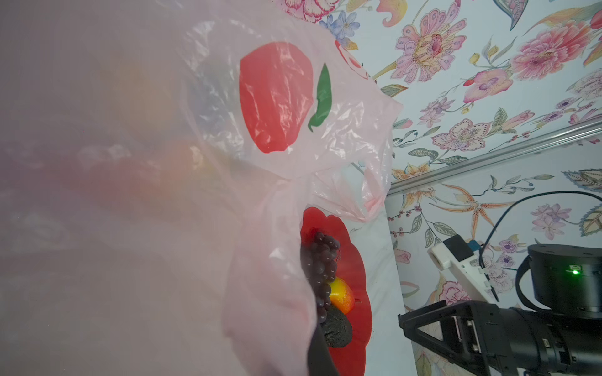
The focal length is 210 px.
The photo places the point at [484, 174] at a depth of 28.6in.
The point at [522, 122] lies at roughly 23.8in from the camera.
Given the point at [338, 112] and the point at [490, 259], the farther one from the lens is the point at [490, 259].
